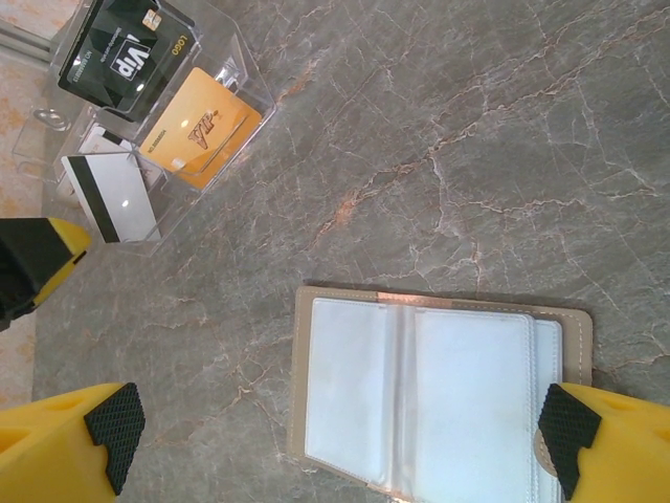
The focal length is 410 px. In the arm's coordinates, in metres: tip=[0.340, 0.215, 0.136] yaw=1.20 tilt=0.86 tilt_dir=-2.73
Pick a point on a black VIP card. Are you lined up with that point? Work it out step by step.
Black VIP card: pixel (131, 46)
Where the gripper would land if lowered vertically: (499, 351)
Error right in the image ≈ -0.197 m
Error up in the image ≈ 0.183 m
Image right, in the arm's axes = (cos(yaw), sin(yaw)) = (cos(1.20), sin(1.20)) = (0.362, 0.932)
Image up, in the arm's axes = (-sin(yaw), cos(yaw)) = (-0.932, 0.362)
Move = error right × image right + error up × image up = -0.197 × (0.362, 0.932) + 0.183 × (-0.932, 0.362) = (-0.242, -0.117) m
Target = tip + move = (0.340, 0.215) + (-0.242, -0.117) = (0.098, 0.098) m
Distance to move = √((-0.242)² + (-0.117)²) = 0.269 m
Lined up (within 0.02 m)? 0.269 ≥ 0.02, so no
